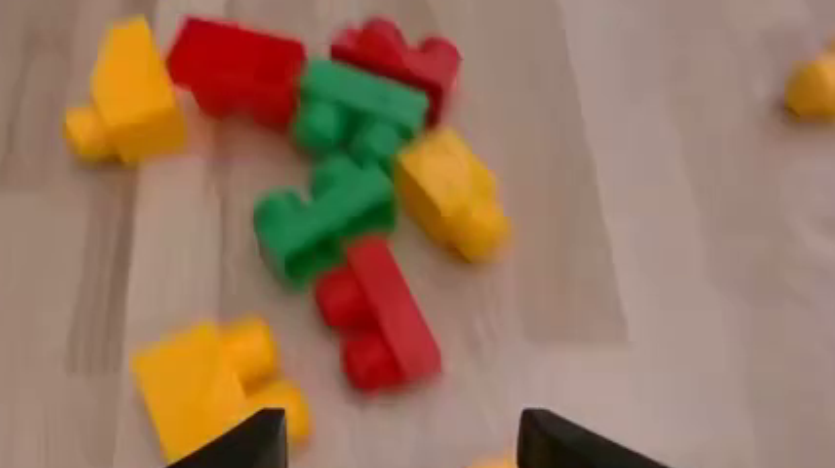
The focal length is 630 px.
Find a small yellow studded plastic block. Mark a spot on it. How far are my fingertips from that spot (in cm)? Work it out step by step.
Where the fingertips would meet: pixel (411, 428), depth ≈ 10.9 cm
Small yellow studded plastic block: pixel (205, 373), depth ≈ 25.8 cm
Ahead = object depth - fingertip depth = 25.8 - 10.9 = 14.9 cm
Right of the fingertips ≈ -7.0 cm
Down from the fingertips ≈ 0.3 cm
Straight-line distance = √(ahead² + right² + down²) = √(14.9² + (-7.0)² + 0.3²) = 16.5 cm
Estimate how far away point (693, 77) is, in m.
0.341
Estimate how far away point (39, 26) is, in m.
0.364
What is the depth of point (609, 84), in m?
0.340
